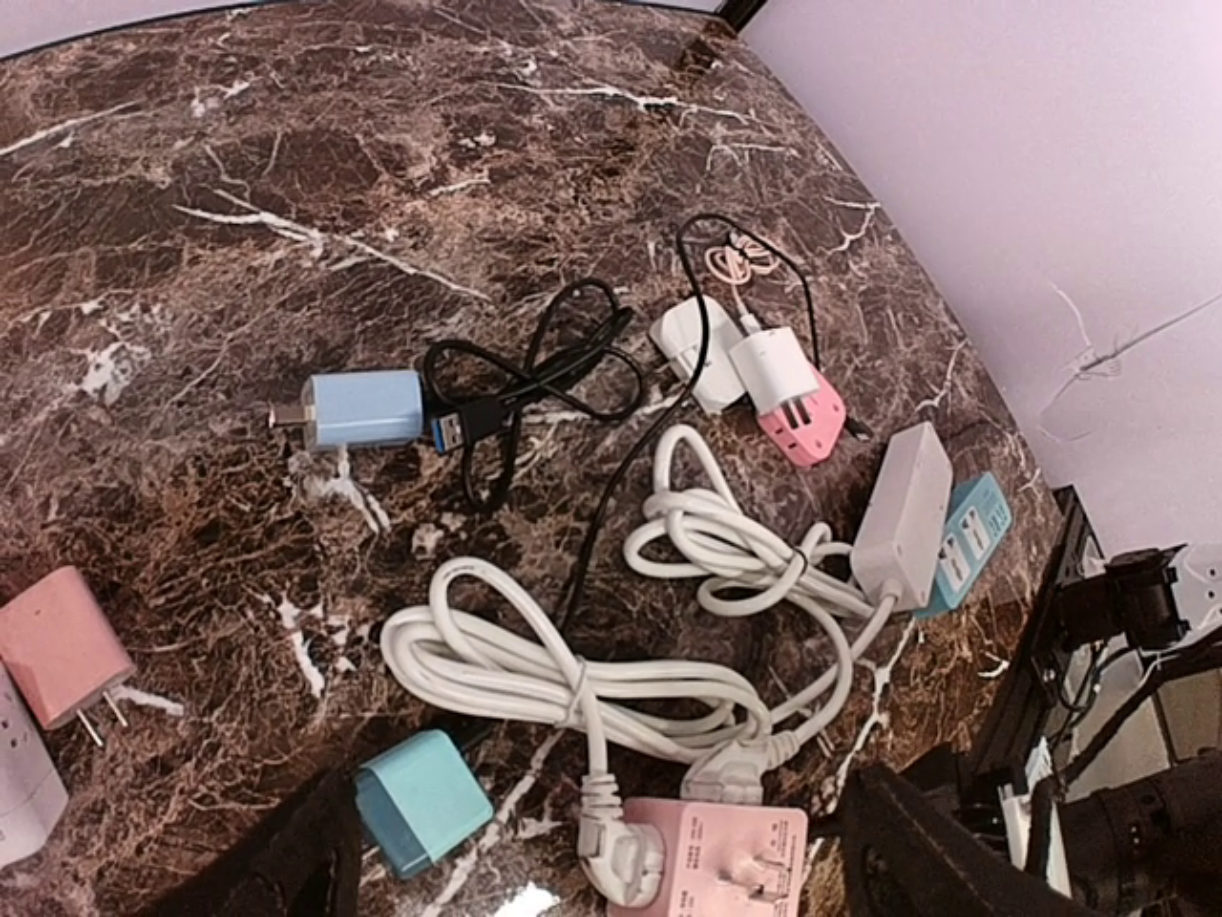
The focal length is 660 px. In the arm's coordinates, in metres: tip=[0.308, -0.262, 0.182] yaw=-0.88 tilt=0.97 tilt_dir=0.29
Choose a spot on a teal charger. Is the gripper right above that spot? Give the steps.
Teal charger: pixel (422, 801)
Where the gripper would land: (406, 772)
Gap right in the image: about 0.007 m
Gap up in the image: about -0.011 m
Image right, in the arm's axes = (cos(yaw), sin(yaw)) = (cos(-0.88), sin(-0.88)) = (0.637, -0.771)
Image up, in the arm's axes = (-sin(yaw), cos(yaw)) = (0.771, 0.637)
Move = gap right * image right + gap up * image up = 0.007 * (0.637, -0.771) + (-0.011) * (0.771, 0.637) = (-0.004, -0.012) m
New position = tip + move = (0.308, -0.262) + (-0.004, -0.012) = (0.304, -0.274) m
Distance to move = sqrt((-0.004)^2 + (-0.012)^2) = 0.013 m
Lined up (within 0.02 m)? 0.013 < 0.02, so yes
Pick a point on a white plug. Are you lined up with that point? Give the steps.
White plug: pixel (676, 333)
Where the gripper would land: (406, 772)
Gap right in the image: about 0.133 m
Gap up in the image: about 0.231 m
Image right, in the arm's axes = (cos(yaw), sin(yaw)) = (cos(-0.88), sin(-0.88)) = (0.637, -0.771)
Image up, in the arm's axes = (-sin(yaw), cos(yaw)) = (0.771, 0.637)
Move = gap right * image right + gap up * image up = 0.133 * (0.637, -0.771) + 0.231 * (0.771, 0.637) = (0.263, 0.045) m
New position = tip + move = (0.308, -0.262) + (0.263, 0.045) = (0.571, -0.217) m
Distance to move = sqrt(0.263^2 + 0.045^2) = 0.267 m
Lined up (within 0.02 m)? 0.267 >= 0.02, so no
